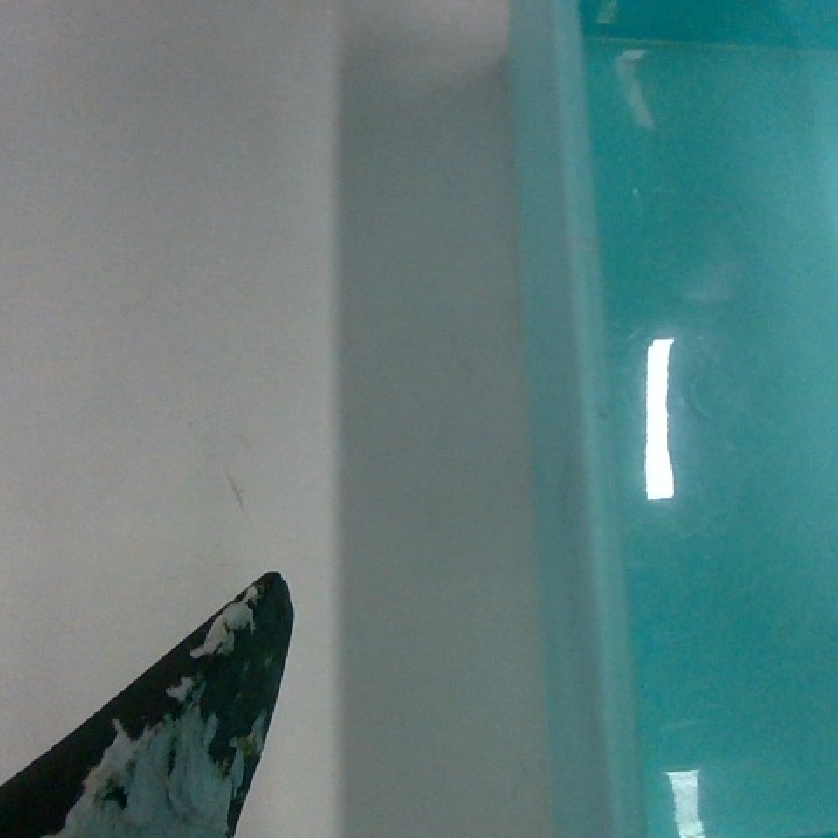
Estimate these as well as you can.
The lateral and vertical move bringing the gripper in line with the turquoise bin is 7.2 centimeters right and 2.3 centimeters up.
Only counting the approach direction, the turquoise bin is forward of the fingertip plane by 14.0 centimeters.
